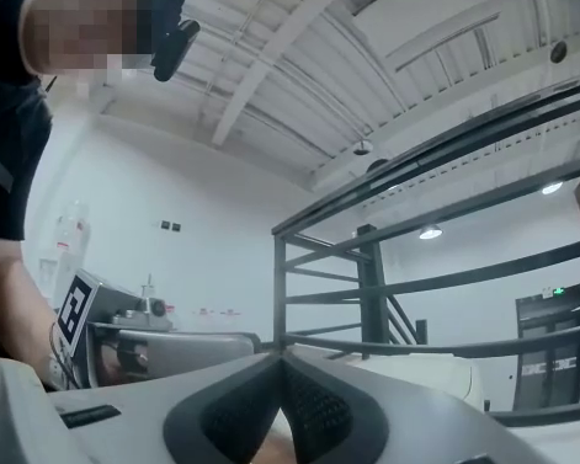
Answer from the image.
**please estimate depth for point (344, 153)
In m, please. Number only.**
3.654

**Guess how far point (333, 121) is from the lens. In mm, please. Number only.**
3061

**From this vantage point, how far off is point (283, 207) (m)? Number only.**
3.619

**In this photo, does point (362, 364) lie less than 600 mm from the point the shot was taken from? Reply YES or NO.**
NO

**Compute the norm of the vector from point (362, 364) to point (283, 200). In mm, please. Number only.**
3065

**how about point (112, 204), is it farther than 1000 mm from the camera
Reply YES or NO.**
YES

